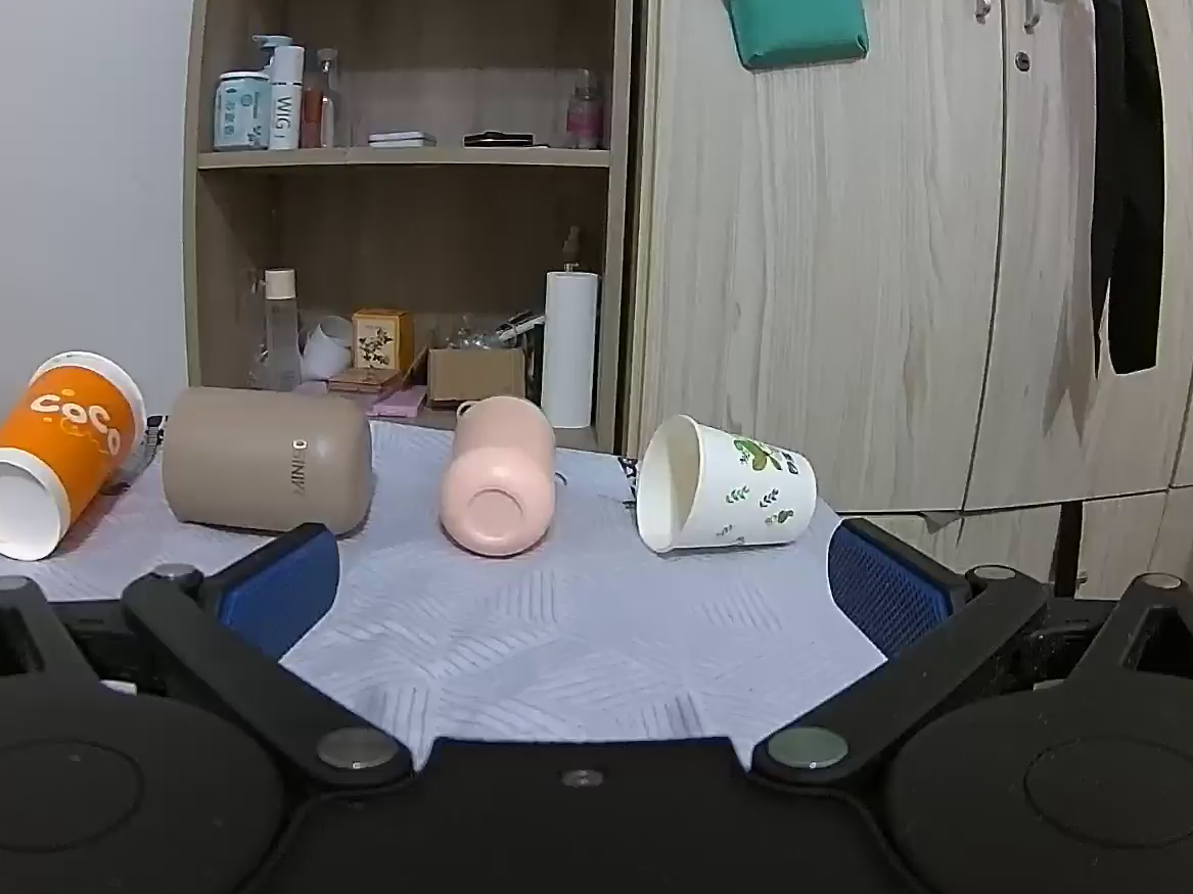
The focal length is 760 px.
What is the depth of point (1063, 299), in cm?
72.3
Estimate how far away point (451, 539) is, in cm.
38.6
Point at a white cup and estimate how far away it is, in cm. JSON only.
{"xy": [726, 483], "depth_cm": 36.3}
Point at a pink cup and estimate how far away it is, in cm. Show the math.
Position in the image: (500, 486)
Edges: (443, 475), (555, 478)
Size in pixels = sqrt((555 - 443)^2 + (478 - 475)^2) = 112 px
Physical size ≈ 5.5 cm
Depth = focal length * physical size / size in pixels = 760 * 5.5 / 112 = 37.3 cm
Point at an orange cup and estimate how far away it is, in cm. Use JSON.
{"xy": [58, 453], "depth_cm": 32.4}
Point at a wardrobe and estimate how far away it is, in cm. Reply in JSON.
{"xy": [946, 264], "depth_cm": 71.3}
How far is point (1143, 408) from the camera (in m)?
0.760
